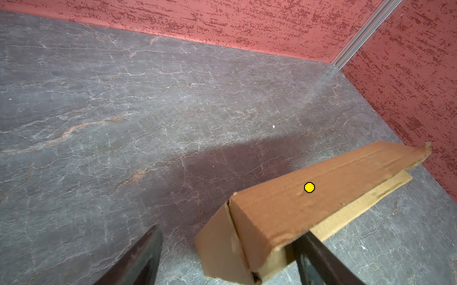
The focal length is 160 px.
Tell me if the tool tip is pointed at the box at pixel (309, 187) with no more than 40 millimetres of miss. no
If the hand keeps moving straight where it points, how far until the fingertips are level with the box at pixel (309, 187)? approximately 18 millimetres
